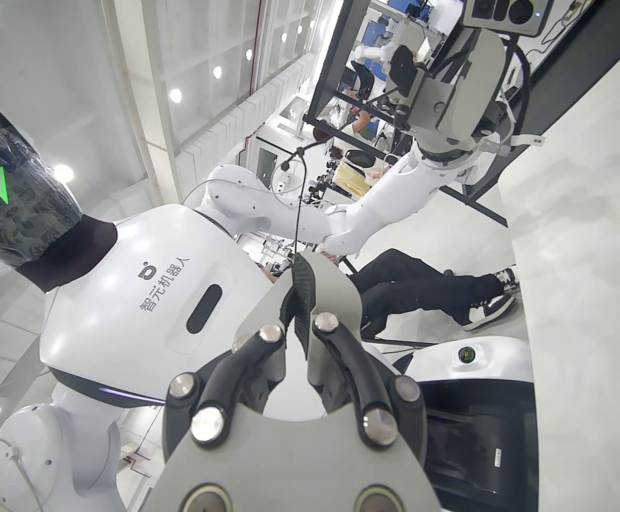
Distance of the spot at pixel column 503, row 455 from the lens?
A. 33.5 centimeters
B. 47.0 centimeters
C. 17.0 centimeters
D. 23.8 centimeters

B.

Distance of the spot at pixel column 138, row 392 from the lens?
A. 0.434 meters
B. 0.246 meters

B.

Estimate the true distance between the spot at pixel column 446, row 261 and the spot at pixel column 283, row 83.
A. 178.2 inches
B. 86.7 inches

A.

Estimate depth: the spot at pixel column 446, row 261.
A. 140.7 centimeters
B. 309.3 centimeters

A.

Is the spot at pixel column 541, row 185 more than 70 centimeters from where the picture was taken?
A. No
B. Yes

A.

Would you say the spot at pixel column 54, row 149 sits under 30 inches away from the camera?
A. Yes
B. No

B.

